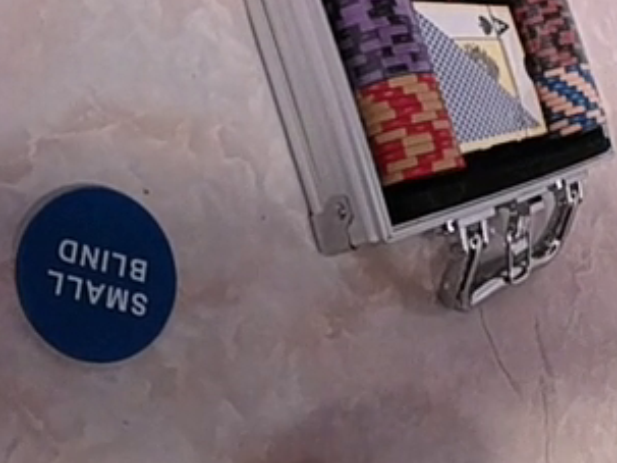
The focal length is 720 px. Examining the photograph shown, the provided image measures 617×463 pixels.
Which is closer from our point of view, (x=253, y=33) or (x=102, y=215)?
(x=102, y=215)

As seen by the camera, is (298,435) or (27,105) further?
(298,435)

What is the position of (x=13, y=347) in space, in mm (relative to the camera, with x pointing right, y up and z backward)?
(-77, -30, -175)

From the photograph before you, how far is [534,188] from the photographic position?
0.981 feet

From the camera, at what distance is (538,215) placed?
0.346 m

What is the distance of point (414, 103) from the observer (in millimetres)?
235

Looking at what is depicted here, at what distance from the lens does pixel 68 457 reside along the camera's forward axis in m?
0.179

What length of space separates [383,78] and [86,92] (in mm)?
96

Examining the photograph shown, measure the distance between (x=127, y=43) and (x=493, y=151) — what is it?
6.20 inches

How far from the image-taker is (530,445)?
0.324 m

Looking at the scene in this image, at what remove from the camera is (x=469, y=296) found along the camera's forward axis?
290 millimetres

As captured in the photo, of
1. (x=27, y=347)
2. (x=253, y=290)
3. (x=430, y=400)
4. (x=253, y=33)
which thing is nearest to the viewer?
(x=27, y=347)

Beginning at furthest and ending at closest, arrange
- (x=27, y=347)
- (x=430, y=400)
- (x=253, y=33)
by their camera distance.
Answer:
1. (x=430, y=400)
2. (x=253, y=33)
3. (x=27, y=347)

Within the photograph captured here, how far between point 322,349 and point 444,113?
0.299 feet

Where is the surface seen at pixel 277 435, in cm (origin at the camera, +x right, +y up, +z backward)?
(-0.9, -6.6, -22.7)

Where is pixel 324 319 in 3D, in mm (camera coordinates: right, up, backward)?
(6, -30, -249)

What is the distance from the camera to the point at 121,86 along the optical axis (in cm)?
21.1

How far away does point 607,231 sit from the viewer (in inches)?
16.52

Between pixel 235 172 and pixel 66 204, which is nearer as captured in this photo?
pixel 66 204

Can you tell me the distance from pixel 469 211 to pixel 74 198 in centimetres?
14.2

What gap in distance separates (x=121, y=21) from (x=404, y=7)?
96mm

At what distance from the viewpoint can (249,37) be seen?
0.250 meters

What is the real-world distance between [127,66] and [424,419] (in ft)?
0.565
